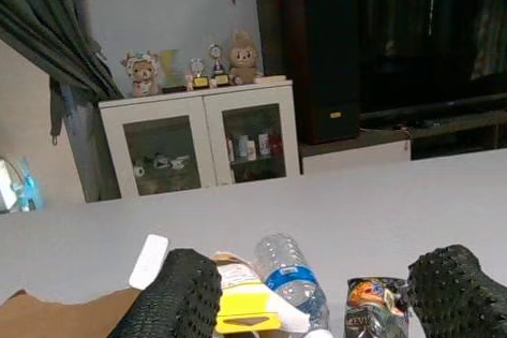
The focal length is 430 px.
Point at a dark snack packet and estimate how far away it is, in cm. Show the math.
Pixel: (377, 326)
Opposite edges: (344, 327), (408, 327)
Size in the image = 408 - 344 = 64 px
Physical size ~ 4.7 cm
Depth = focal length * physical size / size in the image = 430 * 4.7 / 64 = 31.6 cm
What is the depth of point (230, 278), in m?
0.323
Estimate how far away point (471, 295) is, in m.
0.080
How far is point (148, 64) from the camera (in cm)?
161.4
